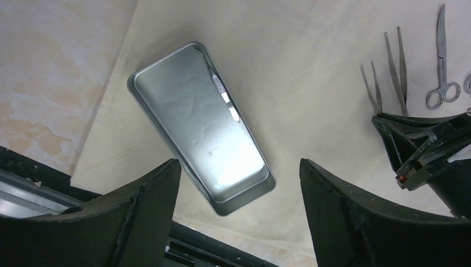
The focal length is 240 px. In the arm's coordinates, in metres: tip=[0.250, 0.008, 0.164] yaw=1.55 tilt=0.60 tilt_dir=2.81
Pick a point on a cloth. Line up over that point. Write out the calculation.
Cloth: pixel (290, 47)
Going straight down, the gripper lands at: (214, 114)
Offset right in the picture ≈ 0.088 m
Offset up in the picture ≈ 0.076 m
Picture right, in the arm's axes = (cos(yaw), sin(yaw)) = (cos(1.55), sin(1.55)) = (0.021, 1.000)
Picture up, in the arm's axes = (-sin(yaw), cos(yaw)) = (-1.000, 0.021)
Move = offset right · picture right + offset up · picture up = 0.088 · (0.021, 1.000) + 0.076 · (-1.000, 0.021) = (-0.074, 0.090) m
Target = tip + move = (0.250, 0.008) + (-0.074, 0.090) = (0.176, 0.098) m
Distance to move = √((-0.074)² + 0.090²) = 0.117 m
Lined up before the move (within 0.02 m)? 0.117 ≥ 0.02, so no
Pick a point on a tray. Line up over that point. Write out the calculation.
Tray: pixel (177, 88)
Going straight down, the gripper lands at: (214, 114)
Offset right in the picture ≈ -0.041 m
Offset up in the picture ≈ 0.031 m
Picture right, in the arm's axes = (cos(yaw), sin(yaw)) = (cos(1.55), sin(1.55)) = (0.021, 1.000)
Picture up, in the arm's axes = (-sin(yaw), cos(yaw)) = (-1.000, 0.021)
Move = offset right · picture right + offset up · picture up = -0.041 · (0.021, 1.000) + 0.031 · (-1.000, 0.021) = (-0.032, -0.040) m
Target = tip + move = (0.250, 0.008) + (-0.032, -0.040) = (0.218, -0.032) m
Distance to move = √((-0.032)² + (-0.040)²) = 0.051 m
Lined up before the move (within 0.02 m)? 0.051 ≥ 0.02, so no
